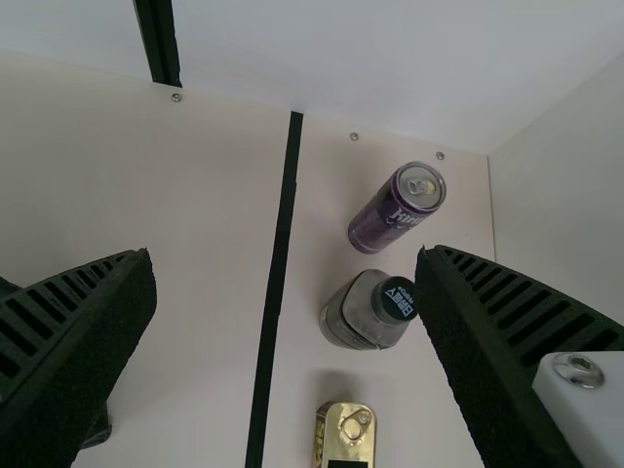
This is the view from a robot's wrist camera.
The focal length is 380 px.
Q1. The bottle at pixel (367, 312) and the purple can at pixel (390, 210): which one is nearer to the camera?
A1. The bottle.

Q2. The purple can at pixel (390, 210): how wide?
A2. Around 5.3 centimetres.

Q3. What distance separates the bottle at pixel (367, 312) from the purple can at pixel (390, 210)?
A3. Around 11.4 centimetres.

